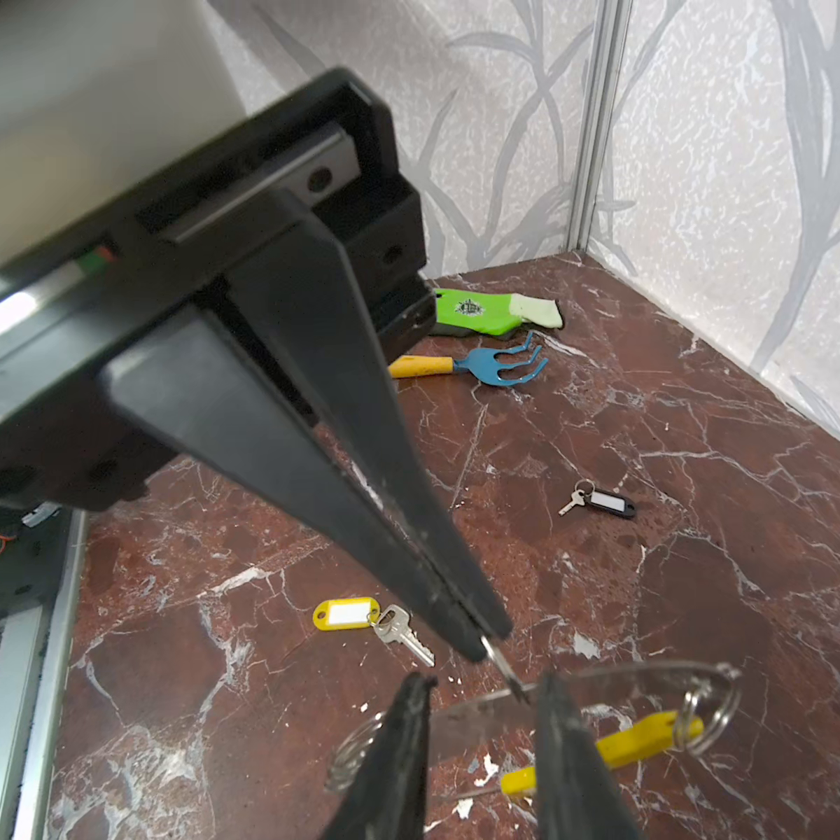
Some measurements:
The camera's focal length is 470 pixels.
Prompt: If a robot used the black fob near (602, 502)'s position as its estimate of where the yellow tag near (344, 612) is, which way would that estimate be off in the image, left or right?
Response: right

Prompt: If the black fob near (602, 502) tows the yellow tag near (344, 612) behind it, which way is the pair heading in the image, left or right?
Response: right

